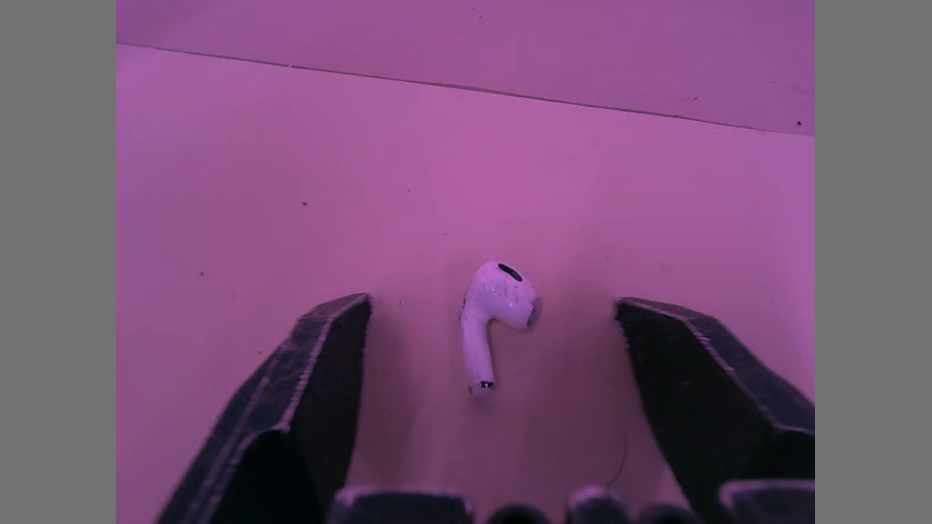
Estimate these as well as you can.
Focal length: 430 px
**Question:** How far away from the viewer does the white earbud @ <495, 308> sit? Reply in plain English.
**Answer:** That's 3.8 inches.

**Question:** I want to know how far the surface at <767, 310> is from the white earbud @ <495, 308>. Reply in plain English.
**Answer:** Just about 2.6 inches.

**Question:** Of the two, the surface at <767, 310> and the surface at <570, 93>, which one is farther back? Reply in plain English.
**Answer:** Probably the surface at <570, 93>.

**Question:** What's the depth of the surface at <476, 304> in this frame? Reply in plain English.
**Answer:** The camera is 3.9 inches from the surface at <476, 304>.

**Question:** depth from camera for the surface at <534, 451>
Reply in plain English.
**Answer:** I'd say 3.5 inches.

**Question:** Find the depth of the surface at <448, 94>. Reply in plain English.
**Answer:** 5.6 inches, roughly.

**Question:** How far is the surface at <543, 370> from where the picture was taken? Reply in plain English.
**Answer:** Estimated at 3.8 inches.

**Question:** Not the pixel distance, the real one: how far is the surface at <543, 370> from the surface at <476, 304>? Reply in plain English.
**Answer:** About 0.8 inches.

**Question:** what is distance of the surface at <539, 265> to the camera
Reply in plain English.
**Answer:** 4.2 inches or so.

